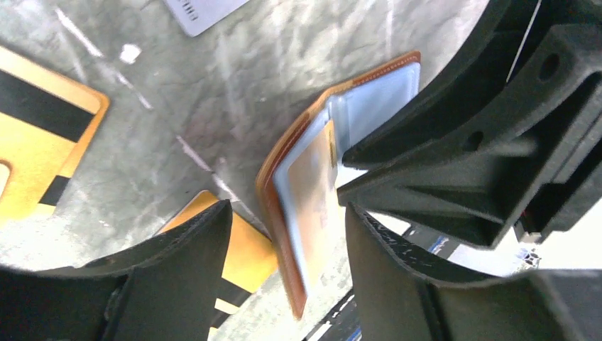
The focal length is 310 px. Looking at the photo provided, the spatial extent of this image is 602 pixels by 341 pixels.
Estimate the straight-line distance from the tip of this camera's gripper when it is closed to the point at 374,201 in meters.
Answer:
0.048

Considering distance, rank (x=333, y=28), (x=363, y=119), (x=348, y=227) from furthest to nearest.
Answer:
(x=363, y=119), (x=333, y=28), (x=348, y=227)

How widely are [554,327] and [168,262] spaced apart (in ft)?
0.248

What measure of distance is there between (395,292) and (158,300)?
2.17 inches

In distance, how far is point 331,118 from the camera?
179mm

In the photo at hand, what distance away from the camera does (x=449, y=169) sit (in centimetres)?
13.6

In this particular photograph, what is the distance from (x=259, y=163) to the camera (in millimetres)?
168

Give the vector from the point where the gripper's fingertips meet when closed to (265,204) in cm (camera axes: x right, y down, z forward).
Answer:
(-1.2, 0.0, 1.2)

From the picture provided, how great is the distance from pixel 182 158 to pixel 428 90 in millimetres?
125

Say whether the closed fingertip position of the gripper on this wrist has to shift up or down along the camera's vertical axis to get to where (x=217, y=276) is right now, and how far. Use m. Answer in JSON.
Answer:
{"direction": "down", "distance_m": 0.024}

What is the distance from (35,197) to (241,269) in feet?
0.371

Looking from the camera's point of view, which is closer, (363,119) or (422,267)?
(422,267)

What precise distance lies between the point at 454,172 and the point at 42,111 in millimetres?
161

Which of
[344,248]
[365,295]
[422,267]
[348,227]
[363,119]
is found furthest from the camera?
[344,248]

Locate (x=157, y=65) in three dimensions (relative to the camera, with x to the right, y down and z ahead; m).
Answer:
(-0.056, -0.042, 0.121)

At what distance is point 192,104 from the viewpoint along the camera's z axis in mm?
135

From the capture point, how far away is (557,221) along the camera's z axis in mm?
128

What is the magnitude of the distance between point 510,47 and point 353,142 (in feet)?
0.305

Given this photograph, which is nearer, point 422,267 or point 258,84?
point 422,267

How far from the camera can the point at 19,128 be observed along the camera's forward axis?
0.331ft

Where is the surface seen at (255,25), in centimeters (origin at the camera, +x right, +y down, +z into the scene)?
(-2.0, -6.5, 13.6)

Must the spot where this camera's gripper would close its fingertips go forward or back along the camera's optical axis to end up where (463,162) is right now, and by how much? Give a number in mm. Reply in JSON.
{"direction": "back", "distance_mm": 18}

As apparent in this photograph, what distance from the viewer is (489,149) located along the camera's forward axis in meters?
0.109

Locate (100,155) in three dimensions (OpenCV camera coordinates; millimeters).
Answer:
(-80, -7, 122)

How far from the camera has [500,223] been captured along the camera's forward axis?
0.137 metres

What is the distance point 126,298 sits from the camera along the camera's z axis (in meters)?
0.058
